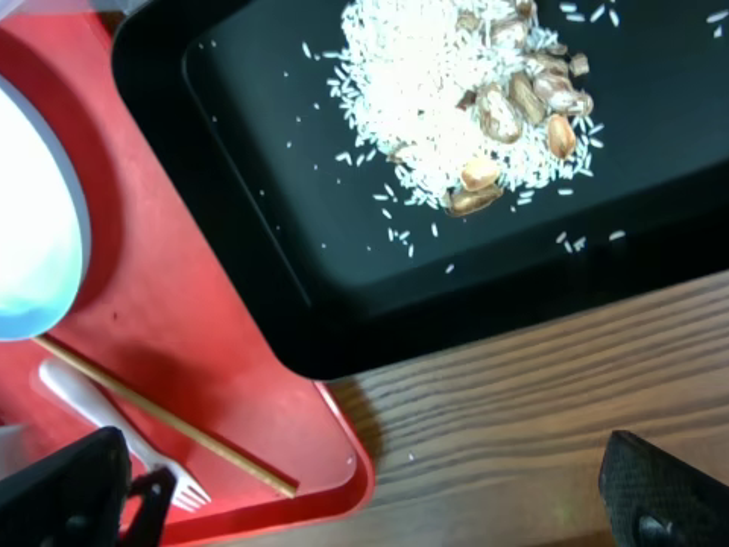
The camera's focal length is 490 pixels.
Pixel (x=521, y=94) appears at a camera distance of 20 centimeters.
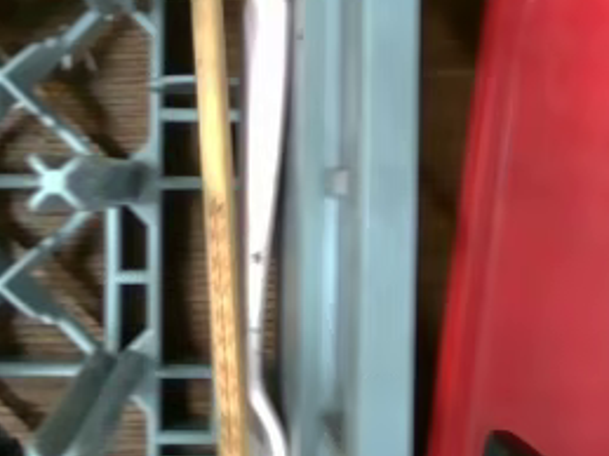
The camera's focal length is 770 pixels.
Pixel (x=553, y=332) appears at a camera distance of 24 centimeters.
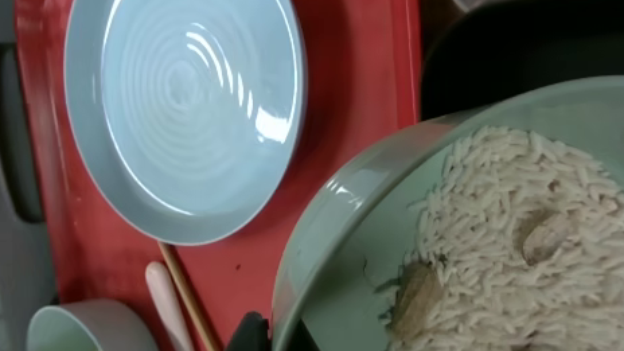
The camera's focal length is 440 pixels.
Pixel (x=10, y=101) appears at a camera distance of 34 centimeters.
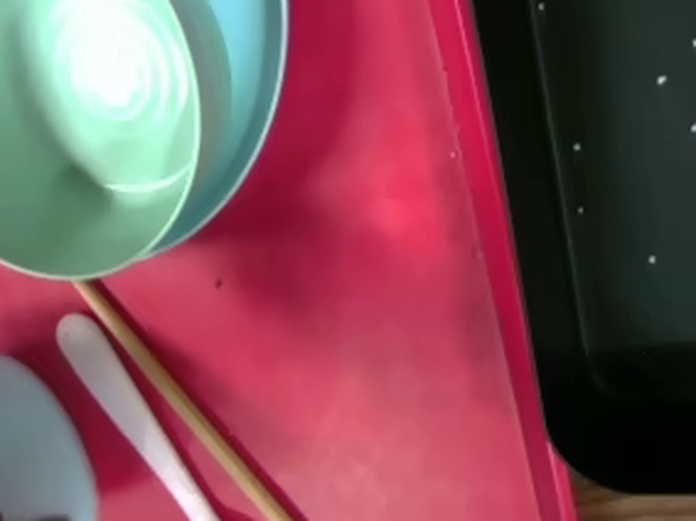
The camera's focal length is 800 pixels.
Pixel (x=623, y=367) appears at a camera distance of 26 centimeters.
